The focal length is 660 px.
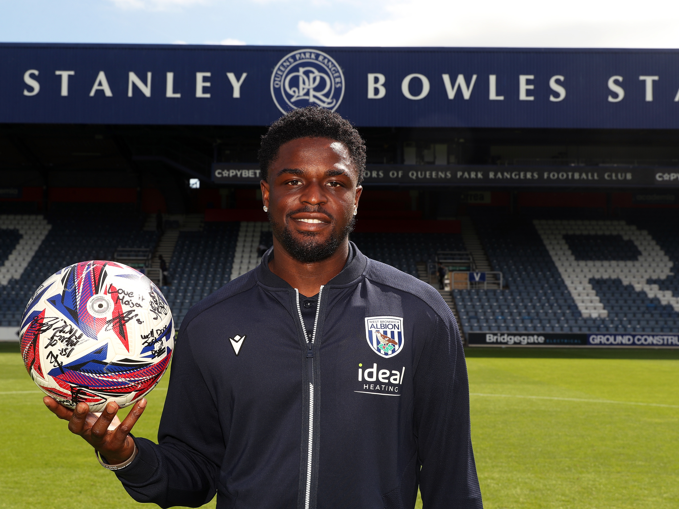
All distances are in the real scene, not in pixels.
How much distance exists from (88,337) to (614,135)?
2521cm

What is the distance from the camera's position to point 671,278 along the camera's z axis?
85.2 feet

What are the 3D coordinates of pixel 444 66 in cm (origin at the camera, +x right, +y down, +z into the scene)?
(360, -644, 2311)

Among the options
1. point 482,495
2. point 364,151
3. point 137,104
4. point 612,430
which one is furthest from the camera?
point 137,104

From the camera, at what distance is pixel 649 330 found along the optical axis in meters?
22.7

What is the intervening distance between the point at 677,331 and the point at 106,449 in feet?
79.0

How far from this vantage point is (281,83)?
73.9 feet

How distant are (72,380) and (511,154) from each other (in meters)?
27.4

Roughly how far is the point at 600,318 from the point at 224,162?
14.1 meters

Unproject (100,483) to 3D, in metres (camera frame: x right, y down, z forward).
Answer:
(-1.96, 1.88, 5.34)

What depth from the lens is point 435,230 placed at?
96.1ft

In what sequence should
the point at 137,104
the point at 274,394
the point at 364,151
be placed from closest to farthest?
the point at 274,394 < the point at 364,151 < the point at 137,104

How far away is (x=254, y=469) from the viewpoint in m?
1.85

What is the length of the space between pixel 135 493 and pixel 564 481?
15.2ft

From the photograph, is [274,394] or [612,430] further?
[612,430]

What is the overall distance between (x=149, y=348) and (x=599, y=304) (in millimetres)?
24187

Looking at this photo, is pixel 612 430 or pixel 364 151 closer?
pixel 364 151

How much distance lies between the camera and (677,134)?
78.1 ft

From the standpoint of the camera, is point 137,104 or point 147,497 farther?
point 137,104

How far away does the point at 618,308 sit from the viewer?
78.9 ft

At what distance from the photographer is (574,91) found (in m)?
23.0

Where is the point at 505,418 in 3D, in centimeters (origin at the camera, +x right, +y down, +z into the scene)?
(209, 208, 847)

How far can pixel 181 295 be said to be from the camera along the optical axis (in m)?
24.3
